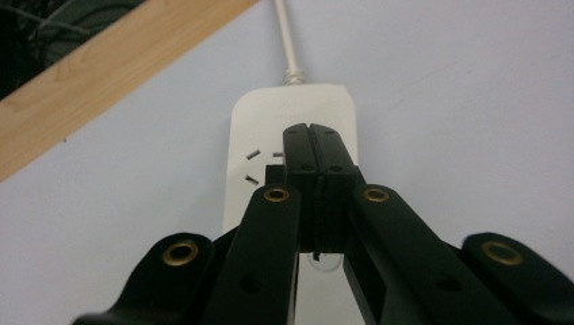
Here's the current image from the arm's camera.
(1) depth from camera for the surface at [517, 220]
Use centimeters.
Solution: The depth is 16 centimeters.
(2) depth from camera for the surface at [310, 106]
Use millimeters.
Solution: That's 163 millimeters.
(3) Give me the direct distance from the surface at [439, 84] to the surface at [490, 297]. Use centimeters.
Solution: Around 17 centimeters.
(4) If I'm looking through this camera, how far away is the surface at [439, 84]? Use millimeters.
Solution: Approximately 185 millimeters.
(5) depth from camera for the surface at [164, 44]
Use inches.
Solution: Depth: 10 inches.
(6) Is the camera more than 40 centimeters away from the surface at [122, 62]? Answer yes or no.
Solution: no
